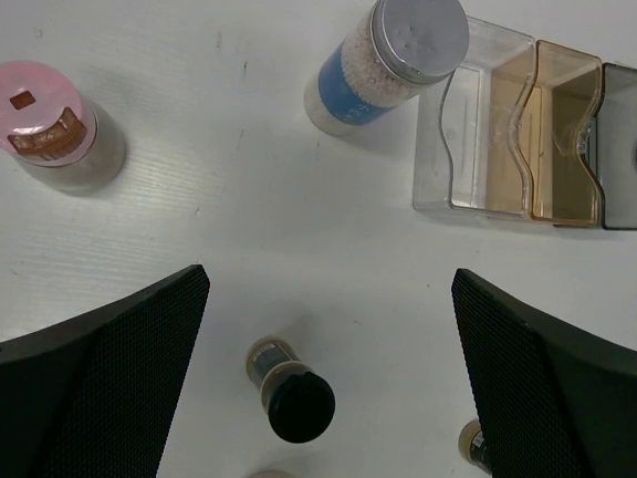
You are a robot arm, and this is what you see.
The side-to-side move that centers the gripper on the pink-capped bottle at <44, 123> is 14.0 centimeters left.
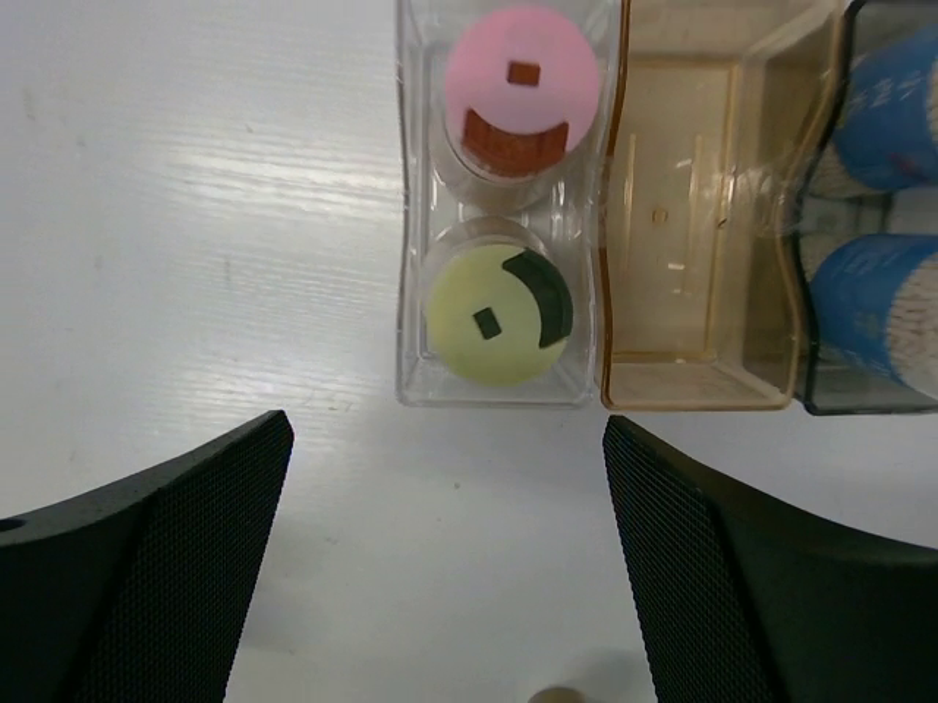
The side-to-side move that centers the gripper on the pink cap at <522, 69> is 2.1 centimeters right.
